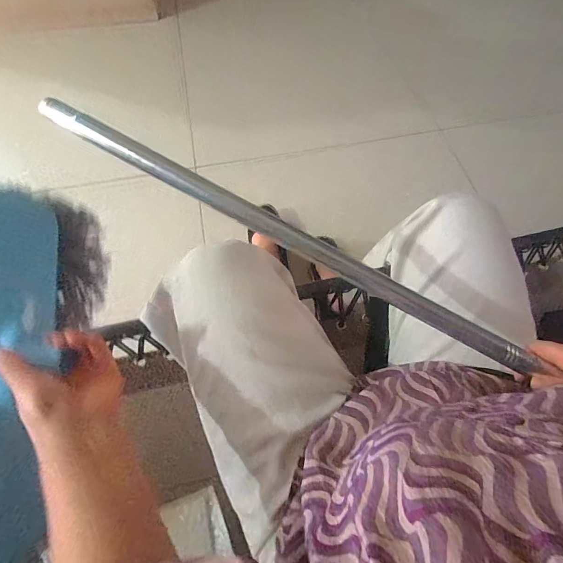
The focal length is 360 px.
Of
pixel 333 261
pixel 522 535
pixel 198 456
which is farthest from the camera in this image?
pixel 198 456

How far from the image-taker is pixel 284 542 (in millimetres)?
364

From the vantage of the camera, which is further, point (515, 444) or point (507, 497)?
point (515, 444)

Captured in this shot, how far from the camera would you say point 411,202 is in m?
1.045

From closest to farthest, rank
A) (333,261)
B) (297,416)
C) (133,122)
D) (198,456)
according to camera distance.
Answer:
(333,261), (297,416), (198,456), (133,122)

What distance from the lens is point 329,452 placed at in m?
0.359

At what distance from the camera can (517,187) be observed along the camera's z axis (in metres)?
1.031

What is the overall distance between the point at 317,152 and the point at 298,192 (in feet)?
0.575

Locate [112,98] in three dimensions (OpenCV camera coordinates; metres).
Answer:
(-0.610, -0.675, 1.354)

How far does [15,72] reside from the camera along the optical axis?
1338 mm

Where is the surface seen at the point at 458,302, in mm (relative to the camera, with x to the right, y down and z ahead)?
(233, 27, 456)

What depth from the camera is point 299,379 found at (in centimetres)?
45.4

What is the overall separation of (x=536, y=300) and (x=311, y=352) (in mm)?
393

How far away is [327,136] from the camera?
1.569m

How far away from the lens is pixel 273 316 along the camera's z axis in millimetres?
464

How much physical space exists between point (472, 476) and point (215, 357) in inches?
12.36

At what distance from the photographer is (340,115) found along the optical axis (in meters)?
1.481

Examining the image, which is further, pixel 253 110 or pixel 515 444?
pixel 253 110

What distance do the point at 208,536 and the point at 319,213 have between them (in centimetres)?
74.0

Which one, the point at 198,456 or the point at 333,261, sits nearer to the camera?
the point at 333,261

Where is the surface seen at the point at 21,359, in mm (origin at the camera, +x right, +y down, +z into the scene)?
(-235, 70, 369)

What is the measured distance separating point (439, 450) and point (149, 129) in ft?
4.922

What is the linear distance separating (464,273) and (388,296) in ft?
0.564
